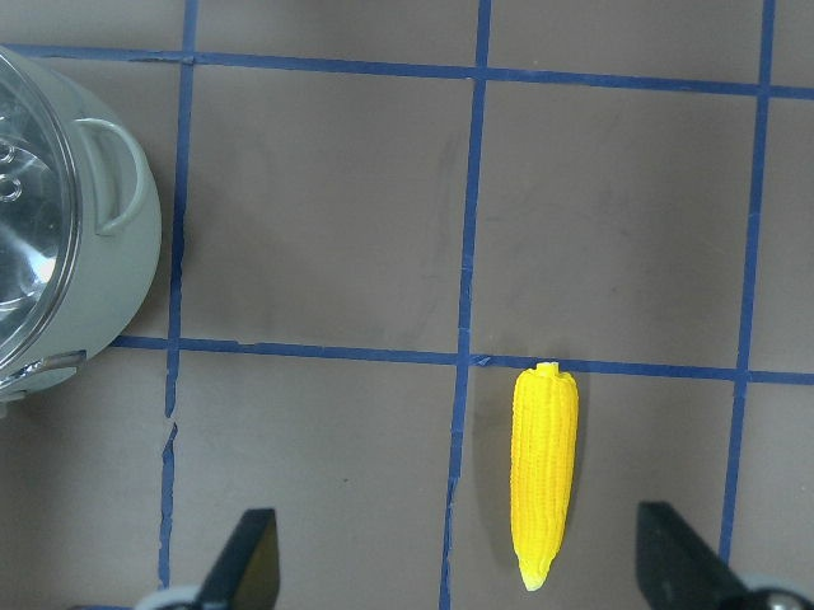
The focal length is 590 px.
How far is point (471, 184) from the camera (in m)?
0.487
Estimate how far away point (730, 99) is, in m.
0.482
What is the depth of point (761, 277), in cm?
48.9
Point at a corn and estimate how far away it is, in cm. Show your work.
Pixel: (543, 420)
Edges: (511, 474), (572, 478)
Apparent size = sqrt((572 - 511)^2 + (478 - 474)^2) = 61 px
Real size ≈ 4.7 cm
Distance = focal length * real size / apparent size = 590 * 4.7 / 61 = 45.5 cm
